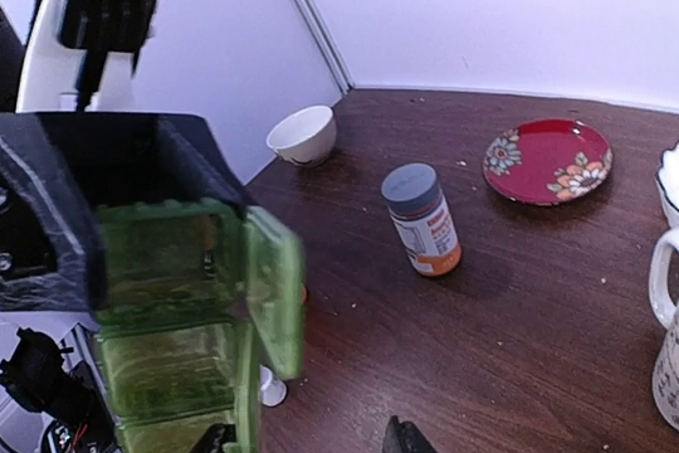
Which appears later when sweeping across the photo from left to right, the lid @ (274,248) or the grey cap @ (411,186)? the grey cap
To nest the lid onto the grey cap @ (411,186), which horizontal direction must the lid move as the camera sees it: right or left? right
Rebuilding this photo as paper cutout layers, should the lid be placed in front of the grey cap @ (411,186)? yes
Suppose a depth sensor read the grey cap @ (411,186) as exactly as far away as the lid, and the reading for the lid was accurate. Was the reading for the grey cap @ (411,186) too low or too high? too low
